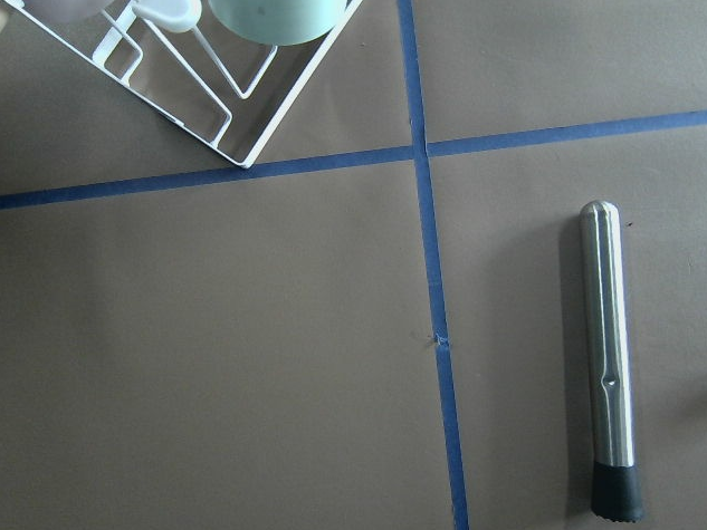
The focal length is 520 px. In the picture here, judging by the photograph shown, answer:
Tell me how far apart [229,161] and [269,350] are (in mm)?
136

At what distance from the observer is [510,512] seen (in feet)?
1.170

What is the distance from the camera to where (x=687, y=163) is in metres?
0.351

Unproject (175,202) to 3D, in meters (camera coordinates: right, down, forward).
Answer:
(-0.125, -0.044, 0.367)

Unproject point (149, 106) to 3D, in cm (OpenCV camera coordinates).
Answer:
(-14.4, -11.2, 36.7)

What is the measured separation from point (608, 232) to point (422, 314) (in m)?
0.132

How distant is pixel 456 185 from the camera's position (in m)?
0.358

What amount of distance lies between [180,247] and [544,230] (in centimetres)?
25.3

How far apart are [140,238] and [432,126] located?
219 millimetres

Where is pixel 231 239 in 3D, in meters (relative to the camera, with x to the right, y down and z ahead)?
(-0.085, -0.018, 0.365)

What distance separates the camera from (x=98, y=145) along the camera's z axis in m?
0.369

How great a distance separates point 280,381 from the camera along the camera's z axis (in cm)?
36.4

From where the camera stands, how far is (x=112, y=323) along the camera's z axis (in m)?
0.369

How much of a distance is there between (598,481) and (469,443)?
8.5 cm

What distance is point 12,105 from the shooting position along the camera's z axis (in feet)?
1.220

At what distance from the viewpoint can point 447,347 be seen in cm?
35.9

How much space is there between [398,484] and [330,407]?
71mm

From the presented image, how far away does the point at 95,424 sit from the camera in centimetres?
36.9
